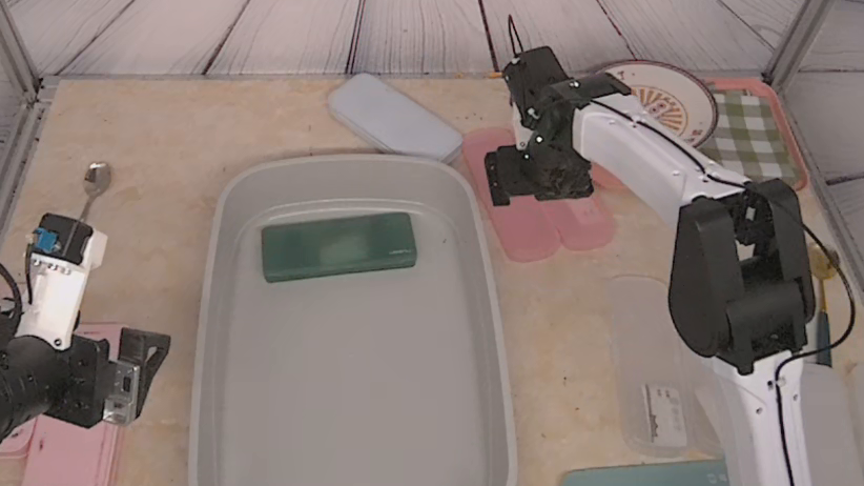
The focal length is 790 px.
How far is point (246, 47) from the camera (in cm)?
122.6
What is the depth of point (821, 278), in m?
0.99
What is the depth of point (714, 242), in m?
0.59
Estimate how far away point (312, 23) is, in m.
1.19
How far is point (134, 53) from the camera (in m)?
1.24
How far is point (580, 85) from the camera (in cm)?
78.9
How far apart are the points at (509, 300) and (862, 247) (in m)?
0.51
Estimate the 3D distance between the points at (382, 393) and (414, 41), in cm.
54.5
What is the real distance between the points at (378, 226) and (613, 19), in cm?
48.9
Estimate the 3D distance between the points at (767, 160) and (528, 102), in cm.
45.3
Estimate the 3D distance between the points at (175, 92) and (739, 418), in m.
0.90
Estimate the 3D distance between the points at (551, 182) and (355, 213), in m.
0.27
